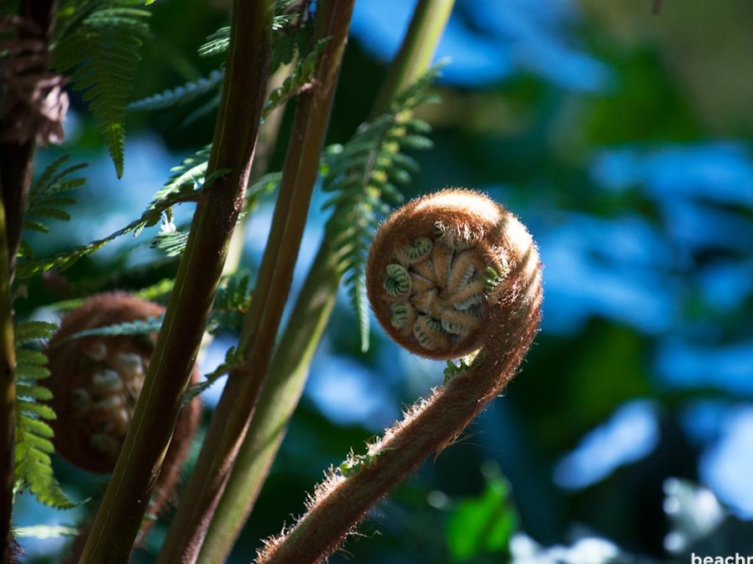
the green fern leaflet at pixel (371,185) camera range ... 630 mm
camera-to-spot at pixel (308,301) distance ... 616 mm
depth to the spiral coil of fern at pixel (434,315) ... 524 mm
